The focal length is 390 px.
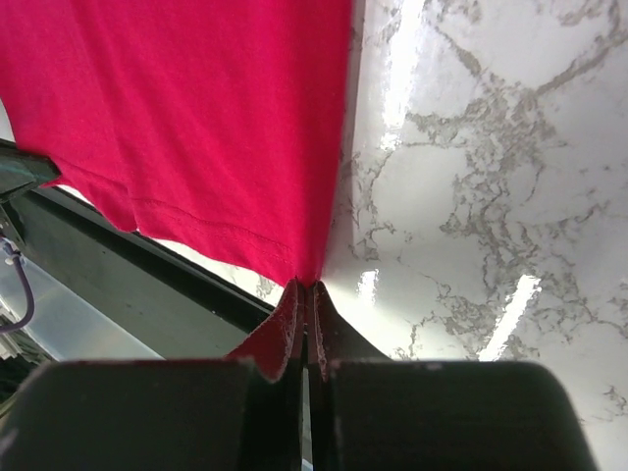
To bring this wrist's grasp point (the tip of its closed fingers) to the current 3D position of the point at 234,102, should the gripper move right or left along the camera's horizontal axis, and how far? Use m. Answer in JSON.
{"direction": "left", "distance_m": 0.024}

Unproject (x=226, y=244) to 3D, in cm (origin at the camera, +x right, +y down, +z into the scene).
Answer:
(-3.8, 0.4, 17.0)

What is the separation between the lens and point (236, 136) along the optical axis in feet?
0.434

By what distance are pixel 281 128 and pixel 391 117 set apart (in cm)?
3.3

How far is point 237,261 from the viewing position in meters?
0.174

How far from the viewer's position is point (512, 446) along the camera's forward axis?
3.0cm

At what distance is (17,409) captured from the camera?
0.032m

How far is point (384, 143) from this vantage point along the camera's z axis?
0.109 m

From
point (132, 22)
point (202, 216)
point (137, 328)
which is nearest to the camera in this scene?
point (132, 22)

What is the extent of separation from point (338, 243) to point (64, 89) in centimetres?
15.6

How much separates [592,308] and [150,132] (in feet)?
0.539

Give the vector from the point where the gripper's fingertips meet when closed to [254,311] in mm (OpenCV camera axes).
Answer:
(-32, 23, 75)

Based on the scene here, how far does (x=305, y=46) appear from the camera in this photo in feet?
0.325

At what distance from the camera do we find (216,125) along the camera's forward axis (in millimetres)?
134

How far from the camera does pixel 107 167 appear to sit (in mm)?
199

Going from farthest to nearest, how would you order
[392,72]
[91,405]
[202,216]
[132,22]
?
[202,216]
[132,22]
[392,72]
[91,405]

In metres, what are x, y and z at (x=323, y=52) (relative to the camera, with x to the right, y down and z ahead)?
(0.003, -0.048, 0.099)

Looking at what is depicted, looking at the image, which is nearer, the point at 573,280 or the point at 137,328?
the point at 573,280

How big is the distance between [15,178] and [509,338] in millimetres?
270

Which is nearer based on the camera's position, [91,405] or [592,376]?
[91,405]

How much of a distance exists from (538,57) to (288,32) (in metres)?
0.058

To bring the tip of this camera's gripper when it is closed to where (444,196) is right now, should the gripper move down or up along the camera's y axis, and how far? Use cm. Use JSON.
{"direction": "up", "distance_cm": 3.2}

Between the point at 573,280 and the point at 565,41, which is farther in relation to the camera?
the point at 573,280

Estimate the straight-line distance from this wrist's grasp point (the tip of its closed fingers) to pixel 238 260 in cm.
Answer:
4.1

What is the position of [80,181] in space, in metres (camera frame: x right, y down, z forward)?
(-0.133, -0.032, 0.219)

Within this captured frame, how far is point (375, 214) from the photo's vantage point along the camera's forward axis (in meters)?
0.125

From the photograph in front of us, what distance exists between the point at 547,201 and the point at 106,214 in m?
0.212
